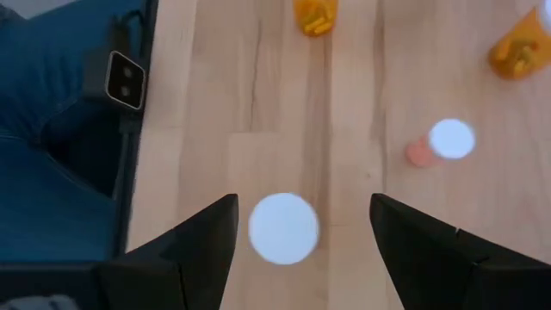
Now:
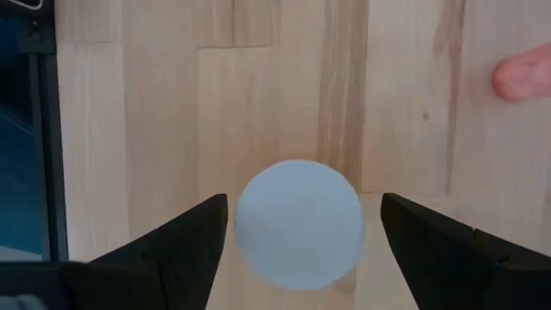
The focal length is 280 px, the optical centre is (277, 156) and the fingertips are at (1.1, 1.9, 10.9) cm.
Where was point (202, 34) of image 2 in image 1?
[232, 124]
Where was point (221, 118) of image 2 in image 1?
[241, 176]
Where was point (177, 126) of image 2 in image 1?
[212, 181]
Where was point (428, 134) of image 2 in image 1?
[370, 187]
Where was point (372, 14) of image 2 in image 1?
[333, 116]
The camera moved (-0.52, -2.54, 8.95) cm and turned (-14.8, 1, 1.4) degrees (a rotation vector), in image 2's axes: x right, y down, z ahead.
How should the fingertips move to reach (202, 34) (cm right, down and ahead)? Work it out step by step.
Same point in image 1: (232, 124)
Lens distortion: small, but there's too little parallax to triangulate reliably
Depth by eye ≈ 15.9 cm
Right of the camera = (x - centre x) * depth / focal length = (202 - 277) * 15.9 / 280 = -4.3 cm
Down from the camera = (y - centre y) * depth / focal length = (34 - 156) * 15.9 / 280 = -6.9 cm
Offset = (right, down, depth) - fingertips = (-4.3, -6.9, 15.9) - (1.1, 1.9, 10.9) = (-5.4, -8.8, 5.0) cm
Between the fingers? no
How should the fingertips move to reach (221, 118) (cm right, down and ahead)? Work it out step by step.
Same point in image 1: (241, 176)
Lens distortion: small
Without the rotation = (241, 176) rotated by (14.8, -1, -1.4) degrees = (235, 104)
Disparity in x = 235 - 221 = 14 px
Pixels from centre = 235 - 277 = -42 px
Depth = (focal length * move right - pixels from centre * move ahead) / disparity = (280 * (-0.52) - (-42) * 8.95) / 14 = (-145.6 - (-375.9)) / 14 = 230.3 / 14 = 16.4 cm
Right of the camera = (x - centre x) * depth / focal length = (221 - 277) * 16.4 / 280 = -3.3 cm
Down from the camera = (y - centre y) * depth / focal length = (118 - 156) * 16.4 / 280 = -2.2 cm
Offset = (right, down, depth) - fingertips = (-3.3, -2.2, 16.4) - (1.1, 1.9, 10.9) = (-4.4, -4.1, 5.5) cm
Between the fingers? no
